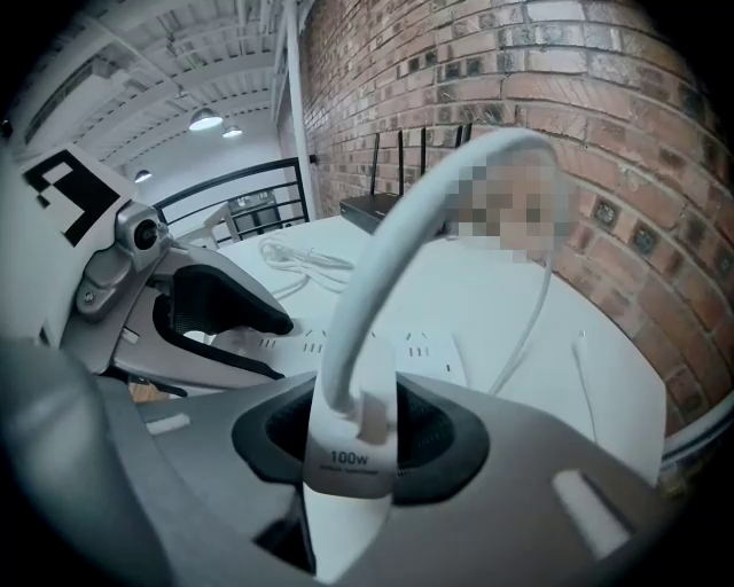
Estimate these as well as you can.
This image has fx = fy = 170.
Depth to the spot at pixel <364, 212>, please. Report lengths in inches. About 13.6 in.
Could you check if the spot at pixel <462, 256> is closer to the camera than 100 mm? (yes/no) No.
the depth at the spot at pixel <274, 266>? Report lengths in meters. About 0.268 m.
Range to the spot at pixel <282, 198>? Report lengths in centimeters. About 164.8 cm.
